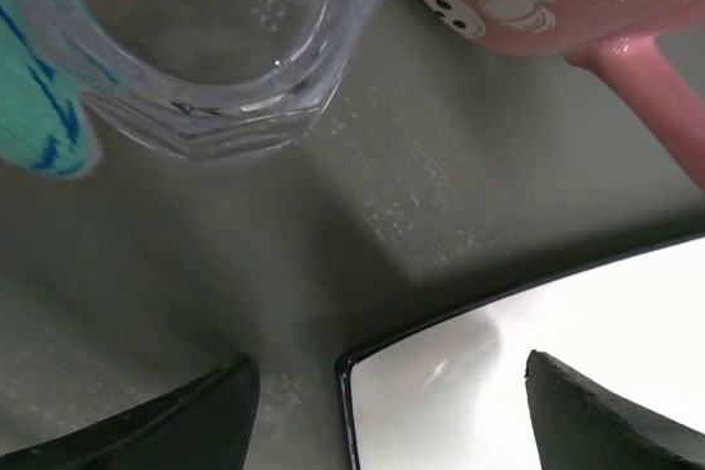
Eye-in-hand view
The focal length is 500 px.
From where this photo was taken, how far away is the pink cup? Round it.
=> Around 10 centimeters.
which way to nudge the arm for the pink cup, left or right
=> Right.
